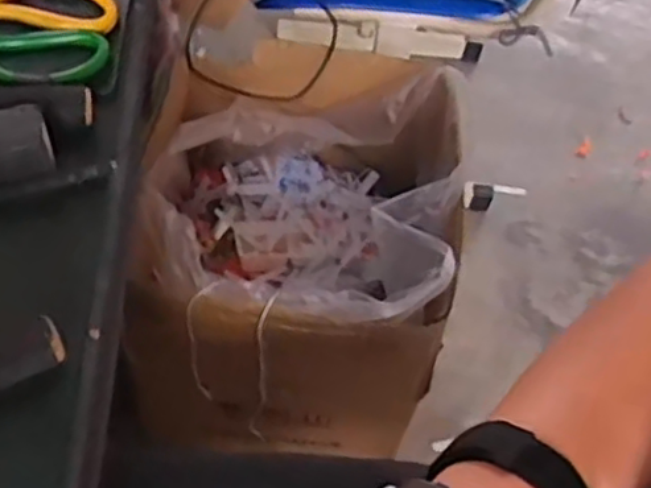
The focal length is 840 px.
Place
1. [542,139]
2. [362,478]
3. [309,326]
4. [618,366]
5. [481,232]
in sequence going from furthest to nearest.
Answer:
1. [542,139]
2. [481,232]
3. [309,326]
4. [362,478]
5. [618,366]

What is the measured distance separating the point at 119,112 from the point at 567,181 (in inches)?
46.81

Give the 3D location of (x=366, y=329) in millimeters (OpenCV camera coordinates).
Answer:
(41, 85, 830)

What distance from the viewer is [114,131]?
1.763 feet

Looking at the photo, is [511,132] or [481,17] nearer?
[481,17]

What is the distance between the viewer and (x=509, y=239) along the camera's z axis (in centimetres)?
150.1

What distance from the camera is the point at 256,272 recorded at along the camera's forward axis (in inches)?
42.09

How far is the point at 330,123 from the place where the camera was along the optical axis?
1088 mm

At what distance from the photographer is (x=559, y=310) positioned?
4.617ft

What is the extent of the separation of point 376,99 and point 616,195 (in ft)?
2.303

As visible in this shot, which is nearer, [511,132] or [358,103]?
[358,103]

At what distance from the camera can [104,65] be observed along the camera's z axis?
554mm

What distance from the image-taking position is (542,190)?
1.560 meters

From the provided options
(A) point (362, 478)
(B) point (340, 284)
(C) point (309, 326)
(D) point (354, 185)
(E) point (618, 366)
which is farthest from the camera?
(D) point (354, 185)

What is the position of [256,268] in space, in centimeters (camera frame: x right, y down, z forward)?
(-8.8, 3.1, 106.8)

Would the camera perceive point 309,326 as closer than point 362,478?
No

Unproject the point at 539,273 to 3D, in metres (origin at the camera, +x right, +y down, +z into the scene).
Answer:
(0.372, 0.052, 1.463)

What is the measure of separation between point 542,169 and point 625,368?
125.2cm

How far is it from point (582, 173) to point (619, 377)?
127.5 cm

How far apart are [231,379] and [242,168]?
0.325 m

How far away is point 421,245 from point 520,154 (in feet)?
2.724

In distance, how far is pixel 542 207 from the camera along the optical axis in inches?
60.52

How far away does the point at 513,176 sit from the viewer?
157.2cm
